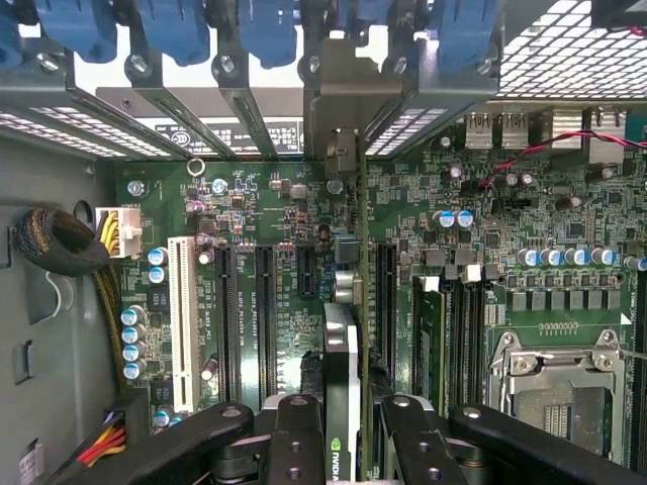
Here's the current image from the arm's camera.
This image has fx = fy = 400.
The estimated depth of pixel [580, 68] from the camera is 13.5 cm.
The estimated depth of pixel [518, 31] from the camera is 10.3 cm.
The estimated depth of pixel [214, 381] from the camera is 20.6 cm.
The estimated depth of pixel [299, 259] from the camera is 20.3 cm.
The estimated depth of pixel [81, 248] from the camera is 15.4 cm.
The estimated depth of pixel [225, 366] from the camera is 20.6 cm.
